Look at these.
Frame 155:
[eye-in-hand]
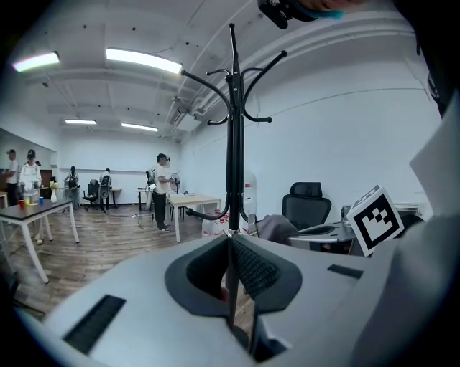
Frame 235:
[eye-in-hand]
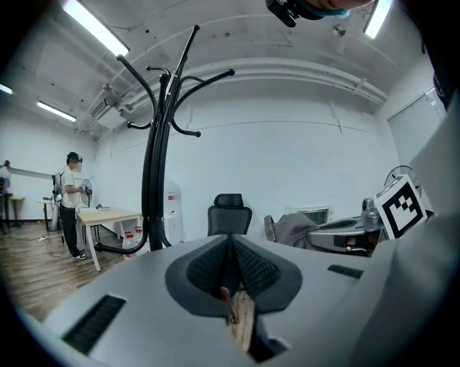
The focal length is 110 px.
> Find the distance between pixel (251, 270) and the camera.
0.07 meters
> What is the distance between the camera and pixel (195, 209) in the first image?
3.69 meters
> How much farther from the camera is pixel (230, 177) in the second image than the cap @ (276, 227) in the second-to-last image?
1.28 meters
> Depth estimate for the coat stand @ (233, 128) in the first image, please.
0.31 meters
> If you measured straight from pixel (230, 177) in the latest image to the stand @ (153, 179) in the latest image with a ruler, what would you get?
1.27 meters
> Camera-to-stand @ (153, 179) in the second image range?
0.23 meters
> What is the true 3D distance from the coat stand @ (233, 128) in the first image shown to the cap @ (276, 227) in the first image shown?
0.29 meters
